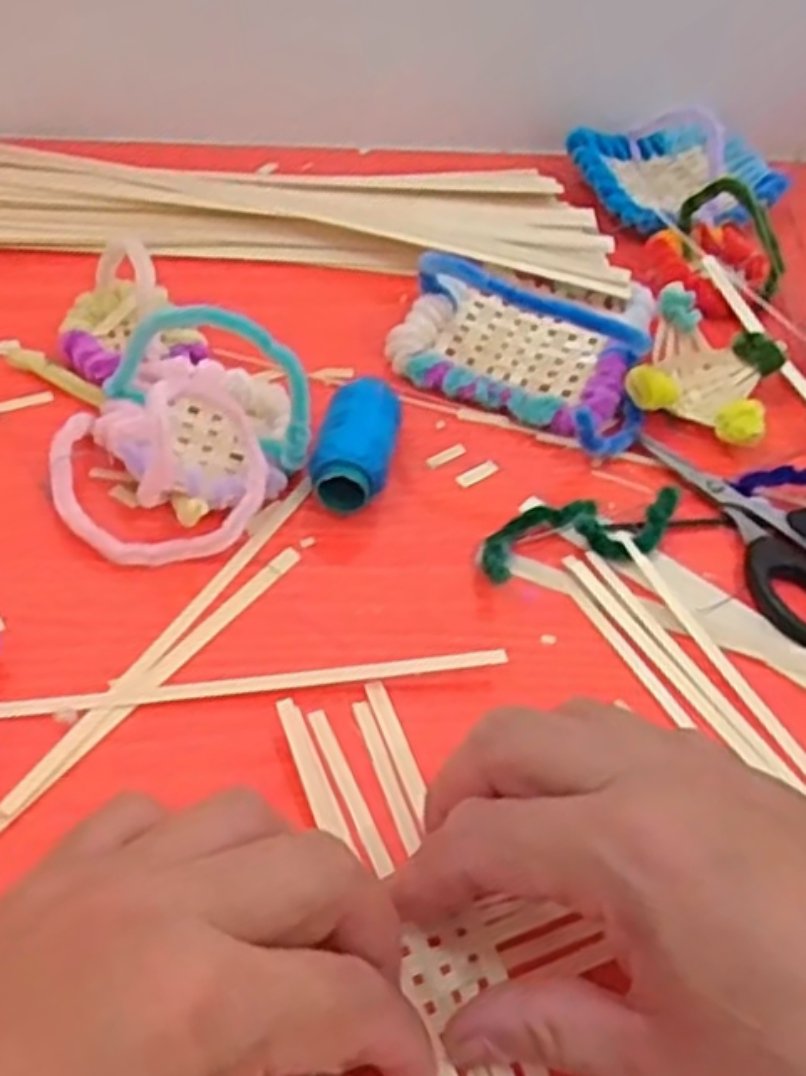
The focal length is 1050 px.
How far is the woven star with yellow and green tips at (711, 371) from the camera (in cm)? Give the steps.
Opposite edges: (627, 374), (765, 429)
Real size ≈ 5.9 cm
Size in pixels = sqrt((765 - 627)^2 + (429 - 374)^2) = 149 px
Distance = focal length * real size / size in pixels = 1050 * 5.9 / 149 = 41.6 cm
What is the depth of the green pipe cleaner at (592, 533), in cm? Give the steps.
Opposite edges: (478, 551), (673, 515)
Real size ≈ 6.9 cm
Size in pixels = sqrt((673 - 478)^2 + (551 - 515)^2) = 198 px
Distance = focal length * real size / size in pixels = 1050 * 6.9 / 198 = 36.6 cm
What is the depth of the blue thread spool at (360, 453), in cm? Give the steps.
Opposite edges: (376, 378), (335, 512)
Real size ≈ 5.0 cm
Size in pixels = sqrt((376 - 335)^2 + (512 - 378)^2) = 140 px
Distance = focal length * real size / size in pixels = 1050 * 5.0 / 140 = 37.5 cm
